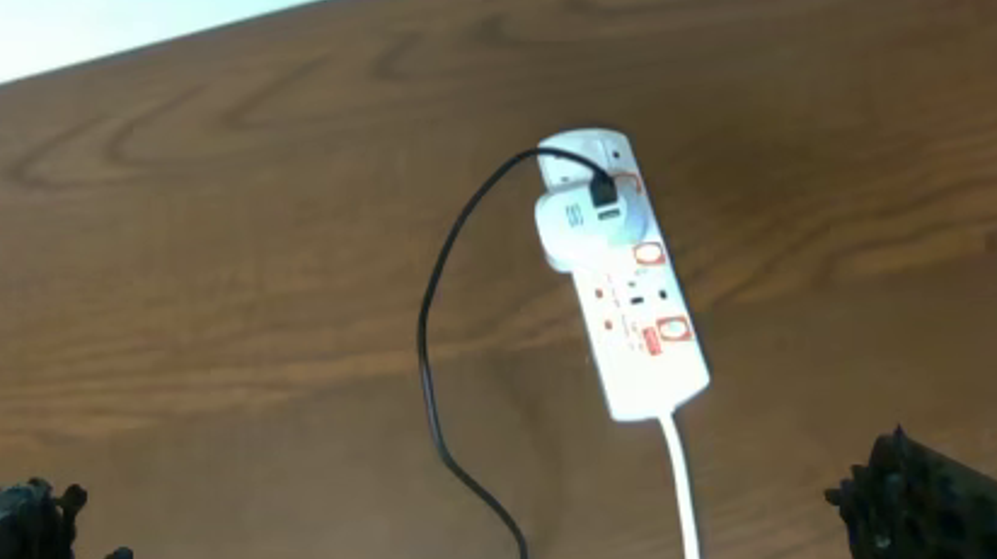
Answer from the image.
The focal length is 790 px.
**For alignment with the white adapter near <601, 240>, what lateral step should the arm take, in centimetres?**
Right by 10.5 cm.

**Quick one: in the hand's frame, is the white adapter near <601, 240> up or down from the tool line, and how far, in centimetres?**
Down by 14.2 cm.

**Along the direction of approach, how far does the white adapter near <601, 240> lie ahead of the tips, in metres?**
0.395 m.

